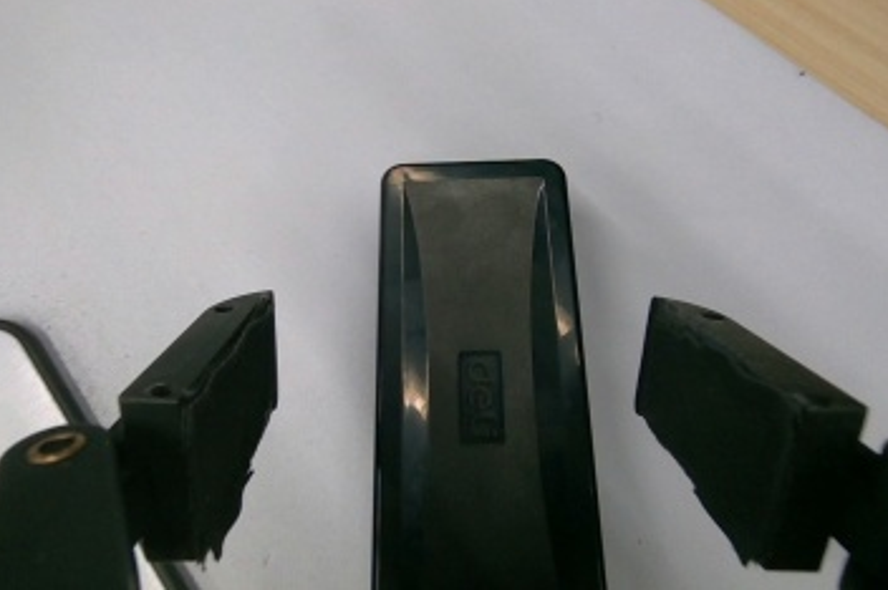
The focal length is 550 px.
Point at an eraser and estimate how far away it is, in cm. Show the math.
Pixel: (485, 389)
Opposite edges: (379, 375), (584, 375)
Size in the image = 584 − 379 = 205 px
True size ≈ 4.7 cm
Depth = focal length × true size ÷ size in the image = 550 × 4.7 ÷ 205 = 12.6 cm
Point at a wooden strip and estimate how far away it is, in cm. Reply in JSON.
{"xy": [841, 61], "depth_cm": 19.2}
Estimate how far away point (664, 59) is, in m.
0.18
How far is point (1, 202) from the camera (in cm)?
18.8
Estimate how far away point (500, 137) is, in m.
0.18
